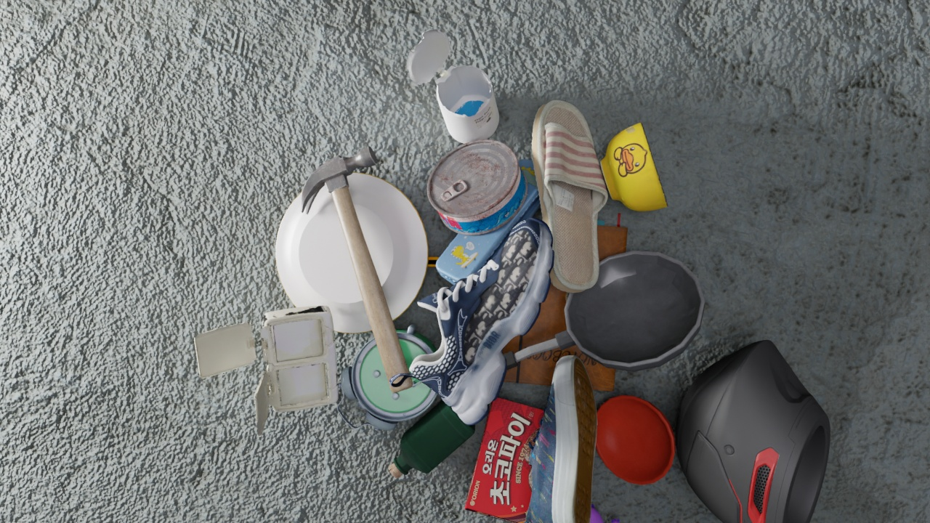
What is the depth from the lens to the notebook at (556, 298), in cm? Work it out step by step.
Opposite edges: (619, 220), (604, 391)
True size across the line of sight ~ 24.5 cm
Size in pixels = sqrt((619 - 604)**2 + (391 - 220)**2) = 172 px
Focal length ~ 670 px
Distance = focal length * true size / size in pixels = 670 * 24.5 / 172 = 95.4 cm
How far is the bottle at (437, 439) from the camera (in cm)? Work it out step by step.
Opposite edges: (392, 474), (458, 417)
True size across the line of sight ~ 12.3 cm
Size in pixels = sqrt((458 - 392)**2 + (474 - 417)**2) = 87 px
Distance = focal length * true size / size in pixels = 670 * 12.3 / 87 = 94.7 cm
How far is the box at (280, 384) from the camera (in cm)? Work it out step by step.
Opposite edges: (199, 374), (334, 332)
True size across the line of sight ~ 19.0 cm
Size in pixels = sqrt((334 - 199)**2 + (374 - 332)**2) = 141 px
Distance = focal length * true size / size in pixels = 670 * 19.0 / 141 = 90.3 cm
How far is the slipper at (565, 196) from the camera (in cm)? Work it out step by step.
Opposite edges: (557, 100), (587, 290)
True size across the line of sight ~ 25.4 cm
Size in pixels = sqrt((587 - 557)**2 + (290 - 100)**2) = 192 px
Distance = focal length * true size / size in pixels = 670 * 25.4 / 192 = 88.6 cm
